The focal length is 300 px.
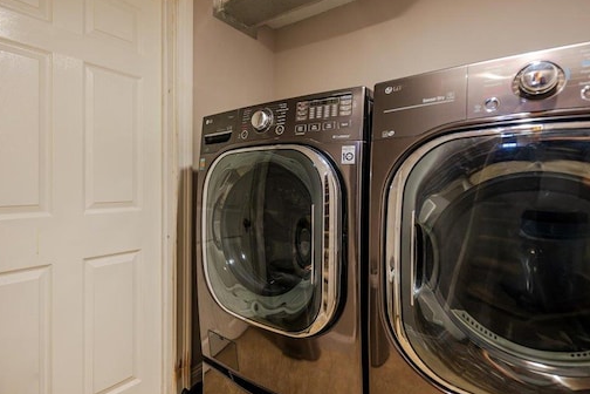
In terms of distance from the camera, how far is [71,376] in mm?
1190

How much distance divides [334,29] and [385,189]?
4.68 feet

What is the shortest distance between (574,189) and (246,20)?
1695 mm

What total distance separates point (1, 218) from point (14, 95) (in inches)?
17.1

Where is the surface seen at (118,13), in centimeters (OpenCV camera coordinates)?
(-79, -82, 124)

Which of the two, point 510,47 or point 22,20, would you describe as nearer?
point 22,20

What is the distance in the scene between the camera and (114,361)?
1324 mm

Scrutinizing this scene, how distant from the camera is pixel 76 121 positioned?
44.4 inches

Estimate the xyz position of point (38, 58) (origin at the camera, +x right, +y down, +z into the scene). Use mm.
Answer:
(-957, -516, 1013)

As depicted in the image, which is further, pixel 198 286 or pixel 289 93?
pixel 289 93

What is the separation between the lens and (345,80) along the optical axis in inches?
71.1

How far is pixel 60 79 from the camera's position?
42.2 inches

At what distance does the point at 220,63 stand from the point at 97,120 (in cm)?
76

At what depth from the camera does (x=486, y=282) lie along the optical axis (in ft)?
2.67

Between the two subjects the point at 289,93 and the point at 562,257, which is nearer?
the point at 562,257

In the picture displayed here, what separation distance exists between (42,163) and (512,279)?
153 centimetres

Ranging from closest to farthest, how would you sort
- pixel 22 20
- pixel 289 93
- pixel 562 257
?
1. pixel 562 257
2. pixel 22 20
3. pixel 289 93

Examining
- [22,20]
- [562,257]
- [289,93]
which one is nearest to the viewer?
[562,257]

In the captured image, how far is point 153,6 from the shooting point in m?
1.36

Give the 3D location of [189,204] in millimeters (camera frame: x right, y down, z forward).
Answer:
(-543, 34, 1492)

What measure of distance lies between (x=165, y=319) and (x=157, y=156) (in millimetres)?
802

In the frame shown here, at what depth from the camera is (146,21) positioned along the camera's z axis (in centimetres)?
134

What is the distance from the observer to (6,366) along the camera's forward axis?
1022mm
